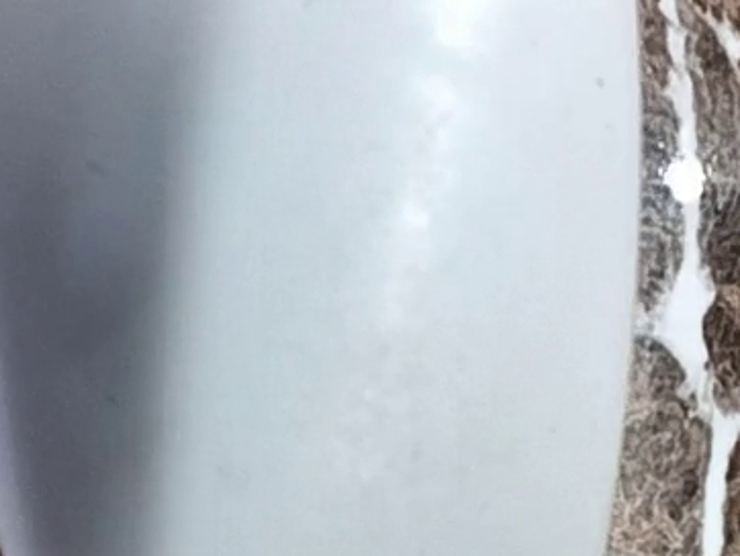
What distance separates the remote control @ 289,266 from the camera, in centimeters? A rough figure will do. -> 5 cm
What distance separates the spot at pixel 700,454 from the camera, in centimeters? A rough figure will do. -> 13 cm
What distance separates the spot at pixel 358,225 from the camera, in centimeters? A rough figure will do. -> 5 cm
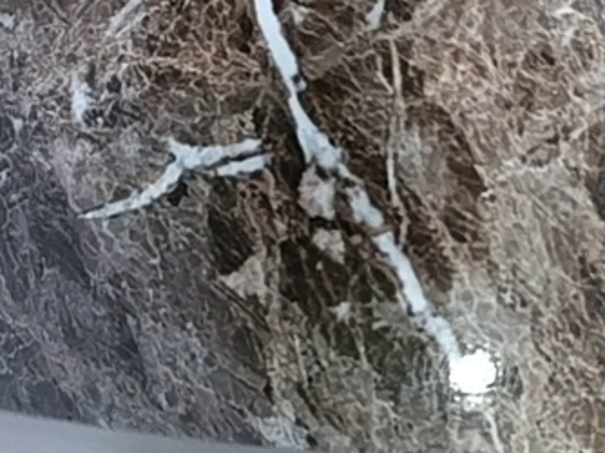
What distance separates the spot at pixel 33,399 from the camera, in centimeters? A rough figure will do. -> 24 cm
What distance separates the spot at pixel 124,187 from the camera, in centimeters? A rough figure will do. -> 19 cm
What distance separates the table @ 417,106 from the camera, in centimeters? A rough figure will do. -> 15 cm
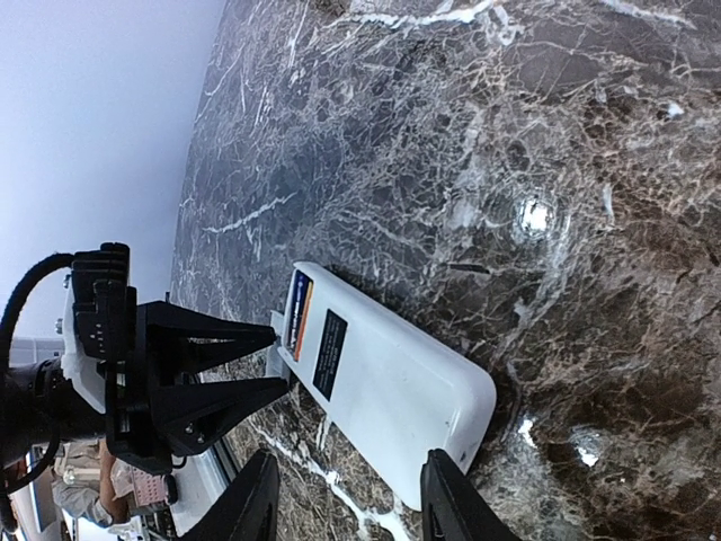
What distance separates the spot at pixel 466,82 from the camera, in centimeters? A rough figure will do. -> 13 cm
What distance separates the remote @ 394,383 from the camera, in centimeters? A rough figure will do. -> 12 cm
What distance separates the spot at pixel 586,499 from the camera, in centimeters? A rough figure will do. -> 8 cm
